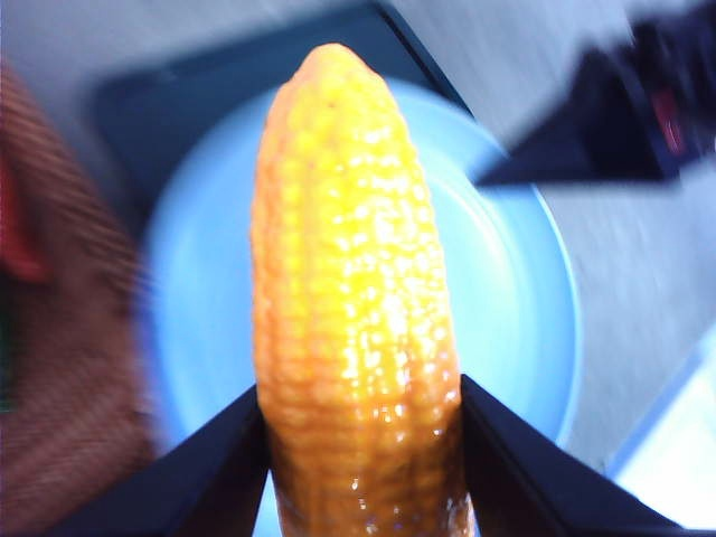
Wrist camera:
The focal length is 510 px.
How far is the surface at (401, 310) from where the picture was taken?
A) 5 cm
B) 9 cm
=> B) 9 cm
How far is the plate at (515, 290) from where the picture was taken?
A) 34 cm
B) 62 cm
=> A) 34 cm
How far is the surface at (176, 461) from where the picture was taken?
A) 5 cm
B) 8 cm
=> B) 8 cm
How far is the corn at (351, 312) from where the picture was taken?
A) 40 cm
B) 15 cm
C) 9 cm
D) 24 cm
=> C) 9 cm
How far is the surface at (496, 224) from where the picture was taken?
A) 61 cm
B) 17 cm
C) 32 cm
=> C) 32 cm
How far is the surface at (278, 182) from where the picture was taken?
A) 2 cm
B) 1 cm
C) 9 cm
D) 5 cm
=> C) 9 cm
